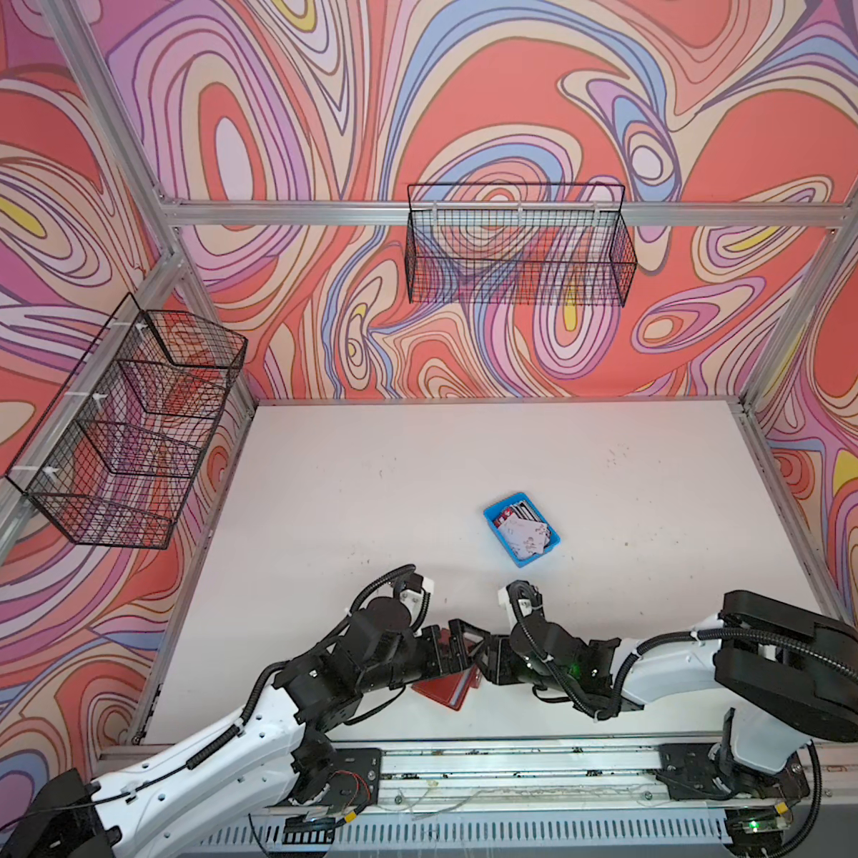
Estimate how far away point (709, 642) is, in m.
0.511
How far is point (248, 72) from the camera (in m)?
0.786
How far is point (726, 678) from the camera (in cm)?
46.5
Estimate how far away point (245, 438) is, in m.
1.196
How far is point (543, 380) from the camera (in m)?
1.251
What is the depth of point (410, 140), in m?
0.864
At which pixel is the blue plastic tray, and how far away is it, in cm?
(491, 514), 100.8 cm
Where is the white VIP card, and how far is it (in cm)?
(528, 538), 95.5 cm
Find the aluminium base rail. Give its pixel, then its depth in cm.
(461, 799), 73.4 cm
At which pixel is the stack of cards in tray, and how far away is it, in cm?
(520, 514), 99.3 cm
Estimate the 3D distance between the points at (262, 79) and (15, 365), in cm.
54.0
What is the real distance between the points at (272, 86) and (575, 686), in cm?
97.2
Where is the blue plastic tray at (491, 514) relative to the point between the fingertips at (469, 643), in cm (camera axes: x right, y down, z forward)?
3.8, -16.7, 22.5
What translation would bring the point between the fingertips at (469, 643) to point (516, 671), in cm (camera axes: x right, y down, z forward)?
6.8, 2.6, -3.6
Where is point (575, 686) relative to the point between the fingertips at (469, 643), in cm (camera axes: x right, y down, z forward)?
13.6, 0.9, -12.4
